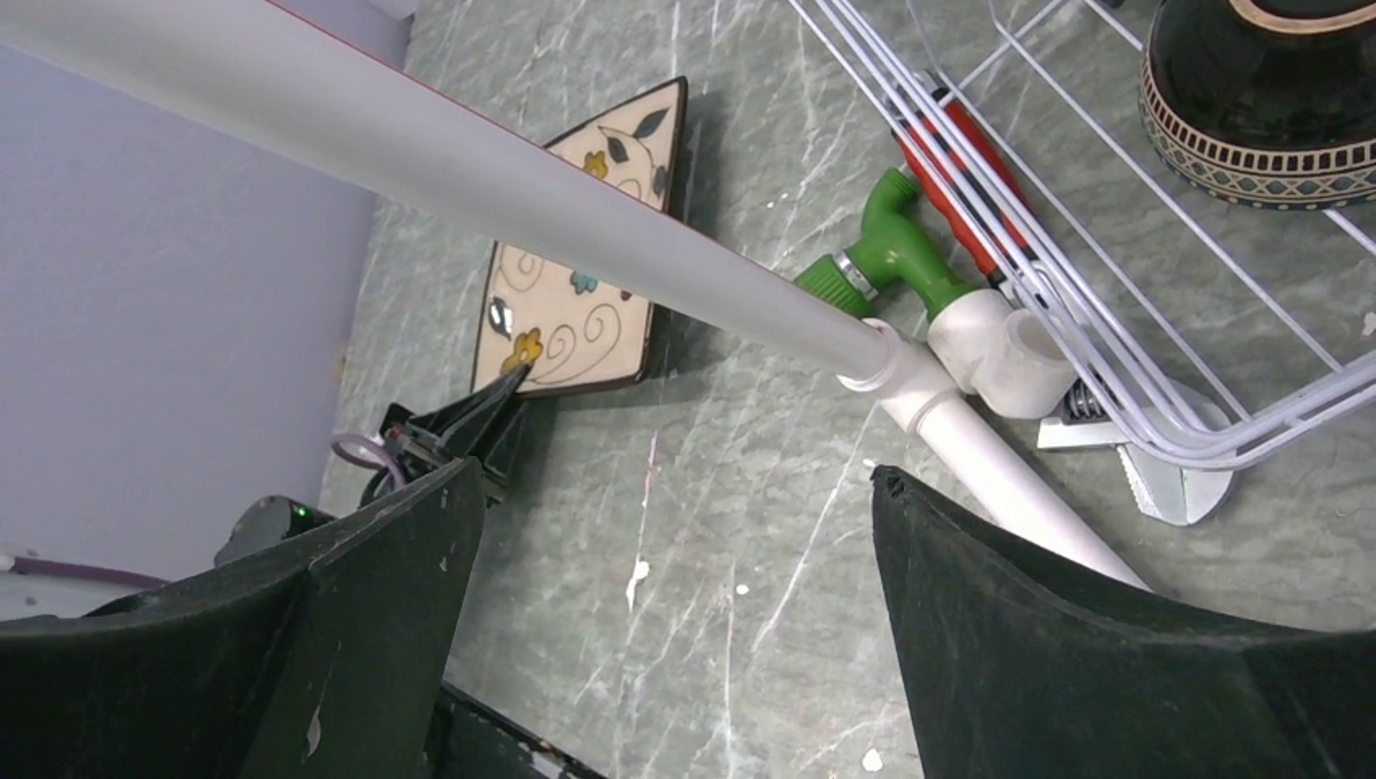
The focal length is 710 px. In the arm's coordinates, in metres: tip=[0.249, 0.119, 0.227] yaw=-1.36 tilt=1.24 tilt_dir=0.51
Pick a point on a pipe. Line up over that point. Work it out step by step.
Pipe: at (221, 60)
Where the gripper would land: (1014, 525)
Gap right in the picture ≈ -0.022 m
Gap up in the picture ≈ 0.061 m
Picture right, in the arm's axes = (cos(yaw), sin(yaw)) = (cos(-1.36), sin(-1.36)) = (0.209, -0.978)
Picture up, in the arm's axes = (-sin(yaw), cos(yaw)) = (0.978, 0.209)
Move = gap right · picture right + gap up · picture up = -0.022 · (0.209, -0.978) + 0.061 · (0.978, 0.209) = (0.055, 0.034) m
Goal = tip + move = (0.249, 0.119) + (0.055, 0.034) = (0.304, 0.153) m
Distance to move = √(0.055² + 0.034²) = 0.065 m
Lined up before moving (within 0.02 m)? 0.065 ≥ 0.02, so no
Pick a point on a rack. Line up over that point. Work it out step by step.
Rack: at (1135, 239)
Where the gripper would land: (1014, 525)
Gap right in the picture ≈ 0.063 m
Gap up in the picture ≈ 0.115 m
Picture right, in the arm's axes = (cos(yaw), sin(yaw)) = (cos(-1.36), sin(-1.36)) = (0.209, -0.978)
Picture up, in the arm's axes = (-sin(yaw), cos(yaw)) = (0.978, 0.209)
Move = gap right · picture right + gap up · picture up = 0.063 · (0.209, -0.978) + 0.115 · (0.978, 0.209) = (0.126, -0.038) m
Goal = tip + move = (0.249, 0.119) + (0.126, -0.038) = (0.375, 0.081) m
Distance to move = √(0.126² + (-0.038)²) = 0.132 m
Lined up before moving (within 0.02 m)? 0.132 ≥ 0.02, so no
